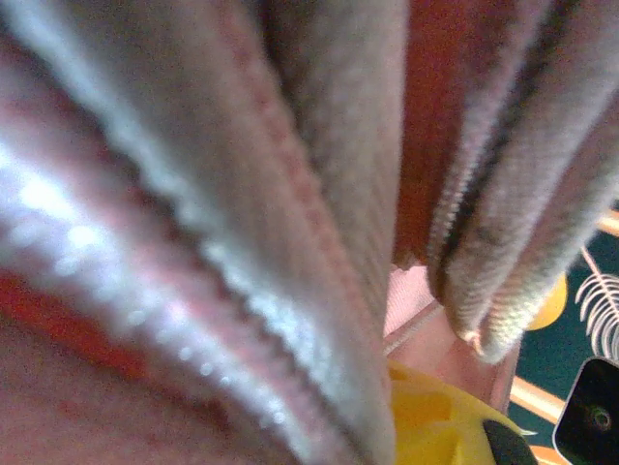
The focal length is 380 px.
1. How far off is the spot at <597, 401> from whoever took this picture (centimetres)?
About 13.9 centimetres.
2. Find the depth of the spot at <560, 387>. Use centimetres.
About 66.3 centimetres.
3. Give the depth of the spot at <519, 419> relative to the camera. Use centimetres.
About 66.5 centimetres.
